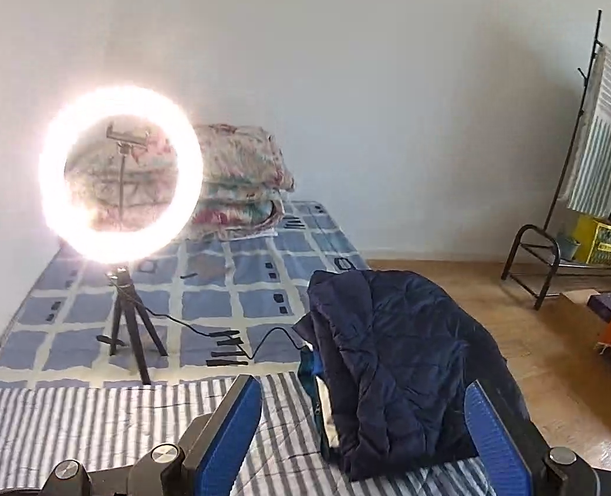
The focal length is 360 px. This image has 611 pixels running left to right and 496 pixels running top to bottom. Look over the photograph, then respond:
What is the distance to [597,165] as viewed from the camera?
1451 millimetres

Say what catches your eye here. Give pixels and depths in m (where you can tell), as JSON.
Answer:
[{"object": "blue checked sheet", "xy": [218, 270], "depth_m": 0.975}, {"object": "grey-and-white striped bed cover", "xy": [64, 447]}, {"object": "black tripod", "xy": [120, 279], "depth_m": 0.544}]

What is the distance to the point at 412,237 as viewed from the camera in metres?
1.883

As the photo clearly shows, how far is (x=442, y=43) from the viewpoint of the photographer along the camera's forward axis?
1421mm

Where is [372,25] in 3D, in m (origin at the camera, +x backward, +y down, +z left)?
(-1.345, -0.988, -0.248)

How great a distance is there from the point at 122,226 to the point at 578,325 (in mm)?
1958

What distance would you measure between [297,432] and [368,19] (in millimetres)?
1555

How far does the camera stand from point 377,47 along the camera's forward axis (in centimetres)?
139.9

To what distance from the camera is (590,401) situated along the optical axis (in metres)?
0.995

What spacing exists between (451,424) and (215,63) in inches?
57.07

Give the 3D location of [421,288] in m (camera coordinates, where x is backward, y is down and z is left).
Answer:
(-0.633, 0.072, -0.213)

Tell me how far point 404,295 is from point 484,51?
155.4 cm

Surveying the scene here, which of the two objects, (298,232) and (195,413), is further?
(298,232)

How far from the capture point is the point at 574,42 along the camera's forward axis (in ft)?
4.746

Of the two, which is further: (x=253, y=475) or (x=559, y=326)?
(x=559, y=326)

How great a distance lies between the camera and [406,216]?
181.8 cm

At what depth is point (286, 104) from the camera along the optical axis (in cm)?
145.0

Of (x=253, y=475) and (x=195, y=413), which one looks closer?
(x=253, y=475)
